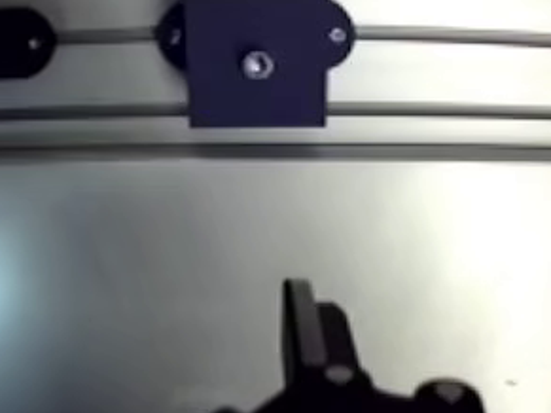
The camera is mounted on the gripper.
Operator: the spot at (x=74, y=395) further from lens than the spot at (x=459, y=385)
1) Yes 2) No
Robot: 1) Yes
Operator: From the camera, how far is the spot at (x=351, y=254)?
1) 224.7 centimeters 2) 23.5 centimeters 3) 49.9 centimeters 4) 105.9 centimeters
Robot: 3) 49.9 centimeters
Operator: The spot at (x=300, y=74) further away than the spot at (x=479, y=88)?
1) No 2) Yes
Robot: 1) No
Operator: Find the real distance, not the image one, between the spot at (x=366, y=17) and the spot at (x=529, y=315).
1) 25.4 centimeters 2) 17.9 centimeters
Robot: 1) 25.4 centimeters
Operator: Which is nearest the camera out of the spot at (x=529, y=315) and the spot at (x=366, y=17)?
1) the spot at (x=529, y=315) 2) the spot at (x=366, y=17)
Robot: 2) the spot at (x=366, y=17)
